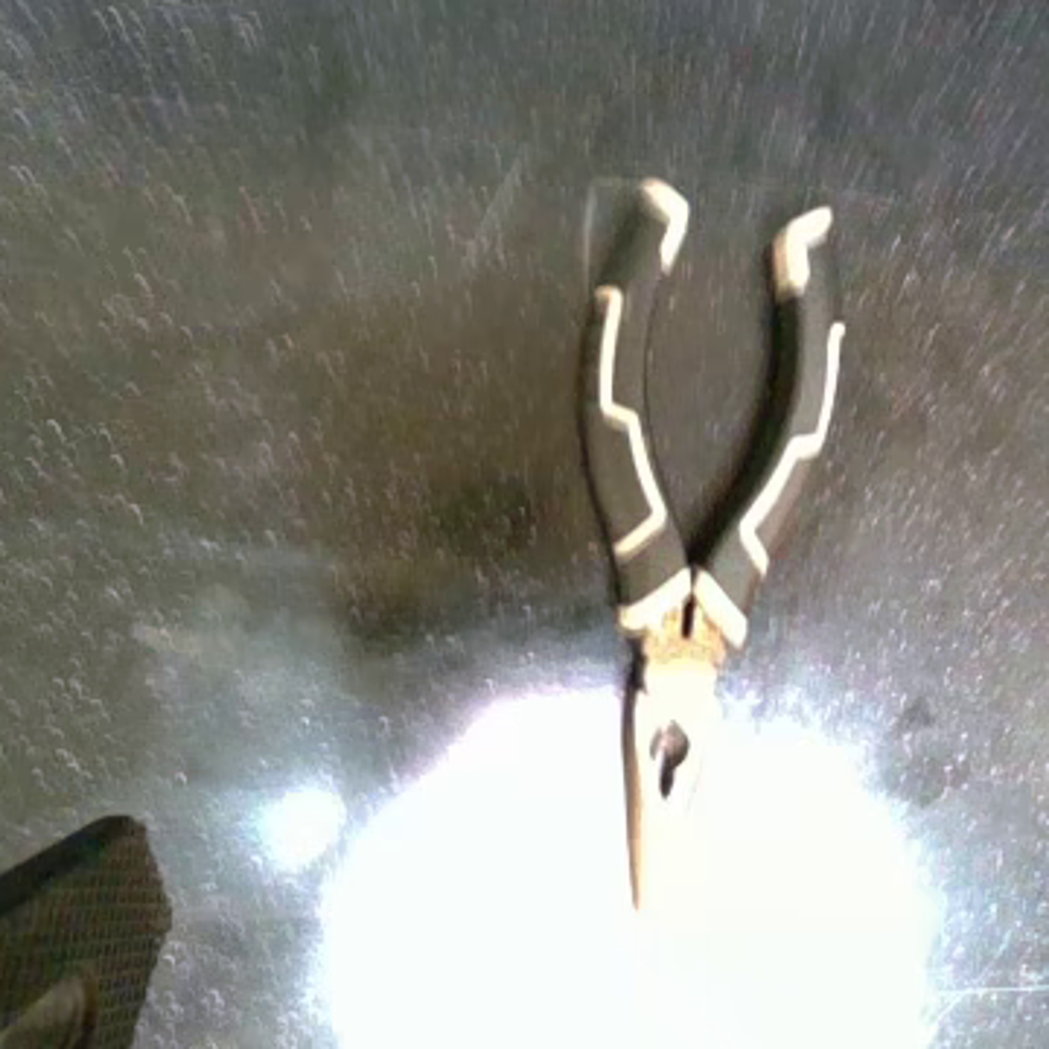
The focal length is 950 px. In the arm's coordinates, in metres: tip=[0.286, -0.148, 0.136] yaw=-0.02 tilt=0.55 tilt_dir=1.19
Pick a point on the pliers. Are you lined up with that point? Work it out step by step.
Pliers: at (686, 601)
Where the gripper would land: (514, 703)
Gap right in the picture ≈ 0.038 m
Gap up in the picture ≈ 0.024 m
Picture right, in the arm's axes = (cos(yaw), sin(yaw)) = (cos(-0.02), sin(-0.02)) = (1.000, -0.020)
Picture up, in the arm's axes = (-sin(yaw), cos(yaw)) = (0.020, 1.000)
Move = gap right × picture right + gap up × picture up = 0.038 × (1.000, -0.020) + 0.024 × (0.020, 1.000) = (0.038, 0.023) m
New position = tip + move = (0.286, -0.148) + (0.038, 0.023) = (0.324, -0.125) m
Length of the move = √(0.038² + 0.023²) = 0.044 m
Lined up (within 0.02 m)? 0.044 ≥ 0.02, so no
